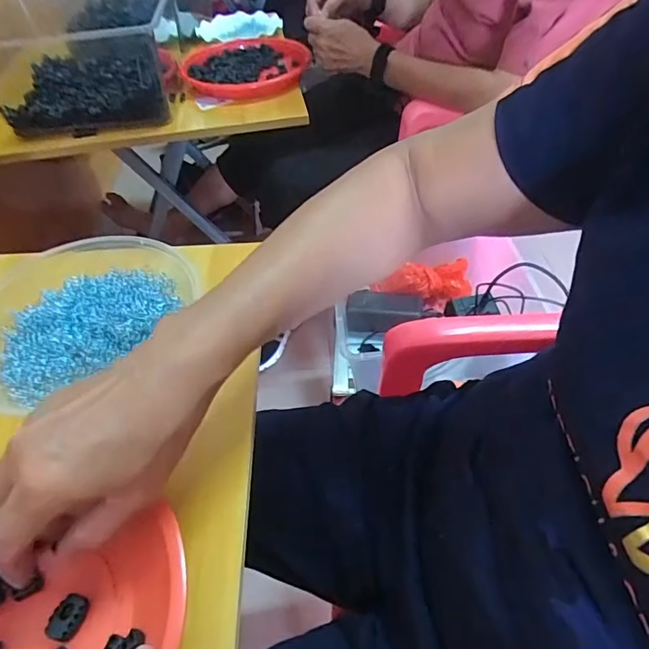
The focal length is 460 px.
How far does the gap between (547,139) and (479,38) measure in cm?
66.2

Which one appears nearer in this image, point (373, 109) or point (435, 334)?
point (435, 334)

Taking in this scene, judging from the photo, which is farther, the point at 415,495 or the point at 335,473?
the point at 335,473

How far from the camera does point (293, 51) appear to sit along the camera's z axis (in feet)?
3.010

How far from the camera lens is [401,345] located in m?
0.454

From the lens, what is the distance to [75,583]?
27.0 centimetres

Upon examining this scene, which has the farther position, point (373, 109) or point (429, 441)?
point (373, 109)

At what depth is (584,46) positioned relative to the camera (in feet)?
0.753

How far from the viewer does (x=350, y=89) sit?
0.753 metres

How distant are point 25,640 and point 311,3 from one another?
3.010 ft

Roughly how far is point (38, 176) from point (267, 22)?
2.050 ft

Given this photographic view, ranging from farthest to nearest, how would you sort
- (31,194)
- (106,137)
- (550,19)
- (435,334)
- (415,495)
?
(31,194) → (106,137) → (550,19) → (435,334) → (415,495)

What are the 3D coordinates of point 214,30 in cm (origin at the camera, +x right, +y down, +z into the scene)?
(-24.8, -66.4, 104.7)

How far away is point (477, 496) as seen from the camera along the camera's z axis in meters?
0.322

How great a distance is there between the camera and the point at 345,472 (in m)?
0.393

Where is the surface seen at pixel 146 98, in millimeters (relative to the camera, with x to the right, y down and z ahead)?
(-278, -353, 724)

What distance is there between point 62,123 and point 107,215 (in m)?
0.497

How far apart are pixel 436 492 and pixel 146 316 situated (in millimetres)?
271

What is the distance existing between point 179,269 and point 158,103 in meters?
0.463

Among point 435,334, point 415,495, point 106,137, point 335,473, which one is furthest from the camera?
point 106,137

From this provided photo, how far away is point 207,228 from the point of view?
1.061 metres

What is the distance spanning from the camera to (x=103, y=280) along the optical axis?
0.413 meters

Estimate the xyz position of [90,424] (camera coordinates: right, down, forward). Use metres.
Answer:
(-0.112, 0.048, 0.222)
